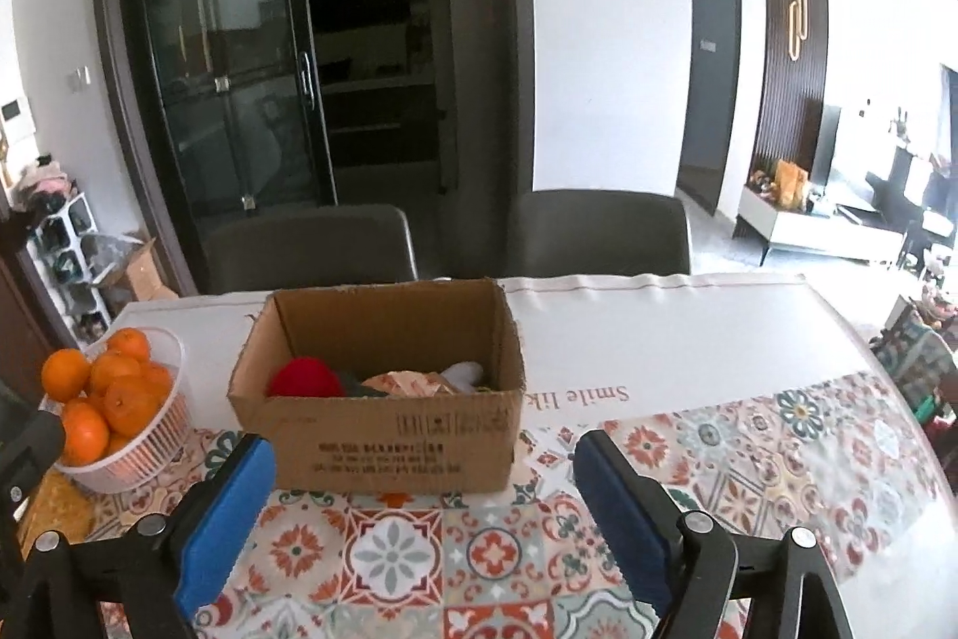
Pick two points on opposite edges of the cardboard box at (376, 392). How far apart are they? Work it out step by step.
Actual span ≈ 20.0 cm
Edges: (374, 286), (379, 491)
Span in the image = √((379 − 374)² + (491 − 286)²) = 205 px
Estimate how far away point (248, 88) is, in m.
1.27
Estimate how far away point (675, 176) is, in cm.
133.7
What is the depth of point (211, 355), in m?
0.58
